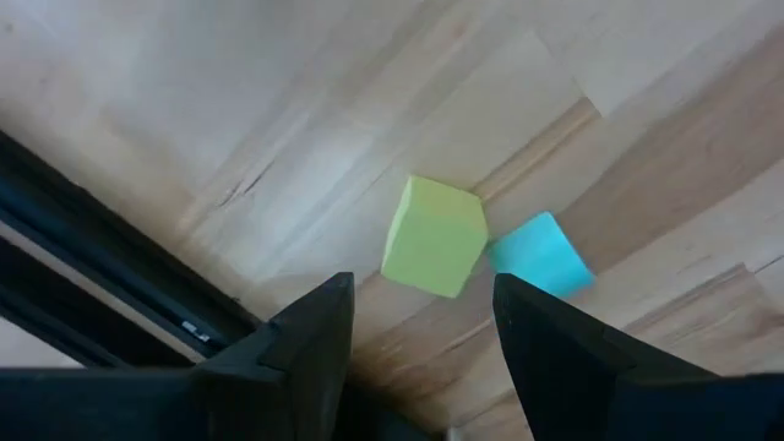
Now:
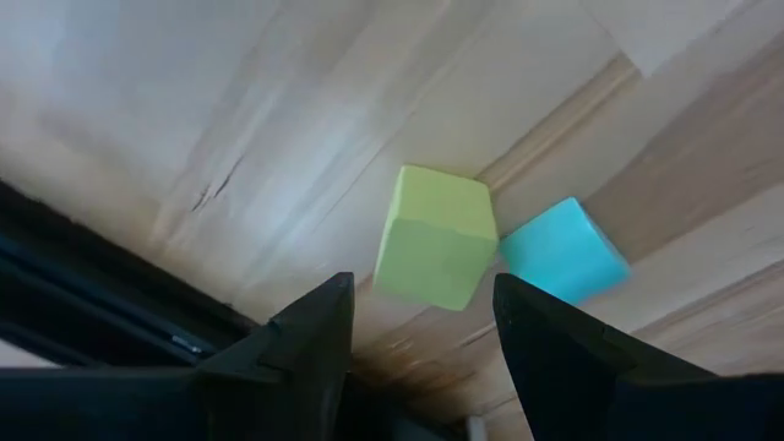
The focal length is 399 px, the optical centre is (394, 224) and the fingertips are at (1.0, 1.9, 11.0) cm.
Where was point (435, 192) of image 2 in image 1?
[438, 196]
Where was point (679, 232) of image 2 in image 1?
[633, 247]
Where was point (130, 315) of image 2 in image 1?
[147, 299]
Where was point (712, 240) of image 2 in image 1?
[659, 256]
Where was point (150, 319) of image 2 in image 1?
[165, 303]
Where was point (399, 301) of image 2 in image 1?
[393, 303]
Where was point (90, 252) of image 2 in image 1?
[120, 238]
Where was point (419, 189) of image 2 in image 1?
[424, 196]
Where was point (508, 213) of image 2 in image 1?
[497, 222]
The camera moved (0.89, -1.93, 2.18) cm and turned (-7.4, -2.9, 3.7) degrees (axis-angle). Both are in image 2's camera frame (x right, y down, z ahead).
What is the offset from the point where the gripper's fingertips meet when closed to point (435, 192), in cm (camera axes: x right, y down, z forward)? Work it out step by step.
Match in image 1: (438, 196)
Lens distortion: small
With the camera's turn undone = (438, 196) rotated by (7.4, 2.9, -3.7) degrees = (456, 140)
Shift in y = 140 - 192 = -52 px
Pixels from centre = 140 - 224 = -84 px
Depth = (focal length * move down - pixels from centre * move ahead) / shift = (399 * (-1.93) - (-84) * 2.18) / (-52) = (-770.07 - (-183.12)) / (-52) = -586.95 / (-52) = 11.3 cm
Right of the camera = (x - centre x) * depth / focal length = (435 - 394) * 11.3 / 399 = 1.2 cm
Down from the camera = (y - centre y) * depth / focal length = (192 - 224) * 11.3 / 399 = -0.9 cm
From the fingertips = (right, down, depth) - fingertips = (1.2, -0.9, 11.3) - (1.0, 1.9, 11.0) = (0.2, -2.8, 0.3) cm
Is that point where the fingertips would close? no
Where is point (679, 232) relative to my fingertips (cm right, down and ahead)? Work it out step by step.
Match in image 1: (633, 247)
Lens distortion: small
With the camera's turn undone = (633, 247) rotated by (7.4, 2.9, -3.7) degrees = (662, 179)
Shift in y = 179 - 232 = -53 px
Pixels from centre = 179 - 224 = -45 px
Depth = (focal length * move down - pixels from centre * move ahead) / shift = (399 * (-1.93) - (-45) * 2.18) / (-53) = (-770.07 - (-98.1)) / (-53) = -671.97 / (-53) = 12.7 cm
Right of the camera = (x - centre x) * depth / focal length = (679 - 394) * 12.7 / 399 = 9.1 cm
Down from the camera = (y - centre y) * depth / focal length = (232 - 224) * 12.7 / 399 = 0.3 cm
From the fingertips = (right, down, depth) - fingertips = (9.1, 0.3, 12.7) - (1.0, 1.9, 11.0) = (8.1, -1.6, 1.7) cm
Is that point where the fingertips would close? no
